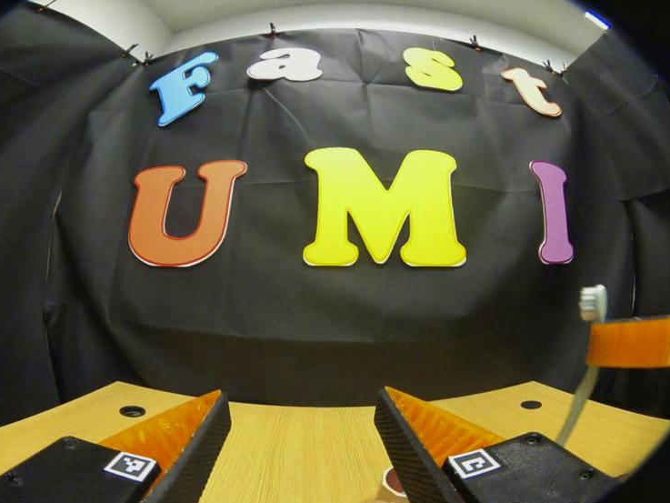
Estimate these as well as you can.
Next: the point at (83, 187) or the point at (348, 457), which is closer to the camera?
The point at (348, 457).
How far apart are the point at (165, 150) and the point at (348, 457) in real space, point to point? (in inches) Don't use digits.
Thirty-three inches.
How far does the camera sit from the point at (68, 255)? (in inches) Don't use digits.
Twenty-one inches.
For this image, determine the depth of the point at (275, 367). (in inches) Don't use digits.
Twenty-two inches.
How far off is the point at (344, 207) from whoever took this picture? (in inches) Don't use digits.
Twenty-four inches.
Of the two, the point at (165, 150) and the point at (135, 445), which one is farther back?
The point at (165, 150).
